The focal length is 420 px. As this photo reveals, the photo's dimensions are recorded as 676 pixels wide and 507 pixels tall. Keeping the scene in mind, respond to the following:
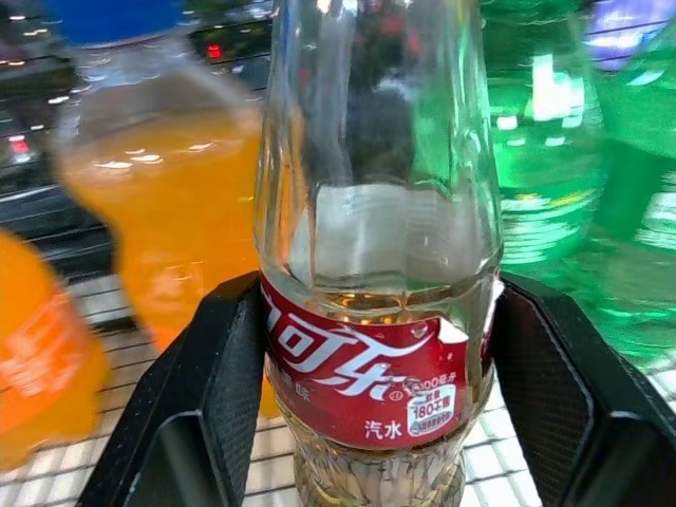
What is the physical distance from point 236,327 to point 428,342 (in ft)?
0.111

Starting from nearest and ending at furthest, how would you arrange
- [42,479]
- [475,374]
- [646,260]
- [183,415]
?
[183,415] < [475,374] < [646,260] < [42,479]

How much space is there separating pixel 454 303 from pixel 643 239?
0.096 m

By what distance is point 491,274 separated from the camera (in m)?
0.074

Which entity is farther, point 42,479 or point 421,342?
point 42,479

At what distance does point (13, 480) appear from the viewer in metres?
0.189

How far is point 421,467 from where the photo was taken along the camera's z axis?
9.2cm

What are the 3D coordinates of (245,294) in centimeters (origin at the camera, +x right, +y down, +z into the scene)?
(-1.9, 0.8, 8.3)

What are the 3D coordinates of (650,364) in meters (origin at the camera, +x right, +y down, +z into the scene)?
(0.128, 0.046, 0.170)

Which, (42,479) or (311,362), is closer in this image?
(311,362)

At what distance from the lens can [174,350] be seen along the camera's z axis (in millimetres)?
70

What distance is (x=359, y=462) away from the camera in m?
0.087

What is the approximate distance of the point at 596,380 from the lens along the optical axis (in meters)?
0.060

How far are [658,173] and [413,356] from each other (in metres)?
0.099

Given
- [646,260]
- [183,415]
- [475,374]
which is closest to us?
[183,415]

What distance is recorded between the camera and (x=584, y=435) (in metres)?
0.060

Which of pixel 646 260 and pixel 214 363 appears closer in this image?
pixel 214 363

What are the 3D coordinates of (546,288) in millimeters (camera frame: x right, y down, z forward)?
(40, 7, 80)

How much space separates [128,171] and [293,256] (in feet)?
0.211

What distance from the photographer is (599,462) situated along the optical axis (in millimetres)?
60

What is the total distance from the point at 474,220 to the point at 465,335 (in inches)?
0.81

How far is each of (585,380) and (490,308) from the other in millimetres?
20

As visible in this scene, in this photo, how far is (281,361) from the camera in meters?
0.084
